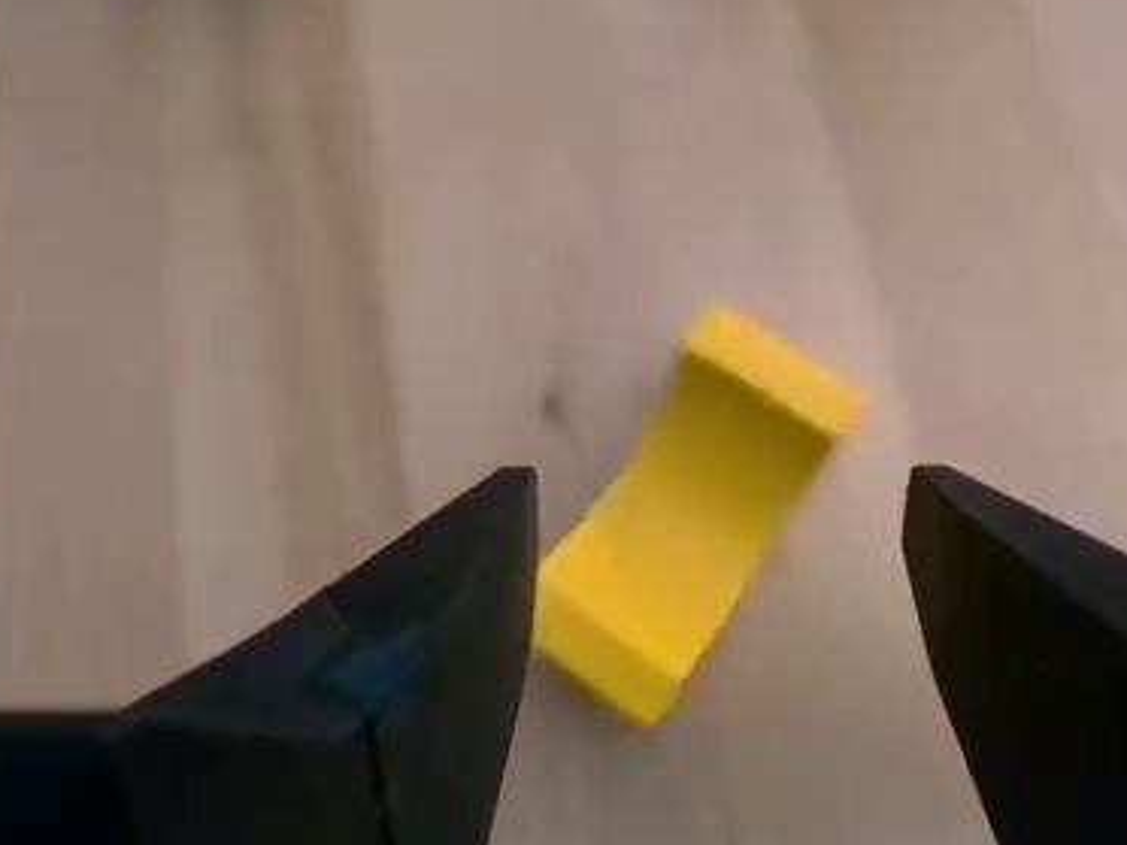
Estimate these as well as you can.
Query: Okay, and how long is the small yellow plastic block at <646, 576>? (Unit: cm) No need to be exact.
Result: 6
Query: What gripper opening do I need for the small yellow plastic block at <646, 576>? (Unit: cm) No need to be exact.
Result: 3
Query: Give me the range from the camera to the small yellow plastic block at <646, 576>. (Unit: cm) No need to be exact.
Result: 16
